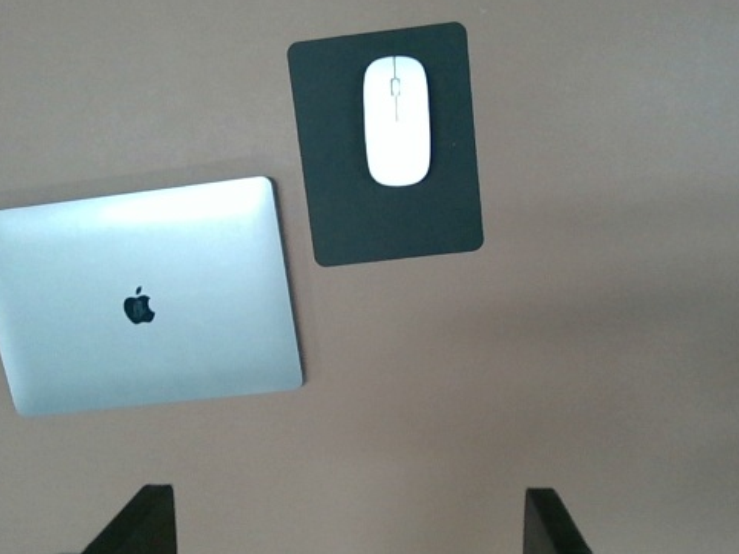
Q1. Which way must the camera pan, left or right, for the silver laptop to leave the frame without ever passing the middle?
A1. Right.

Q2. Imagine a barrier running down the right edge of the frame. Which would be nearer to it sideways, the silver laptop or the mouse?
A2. The mouse.

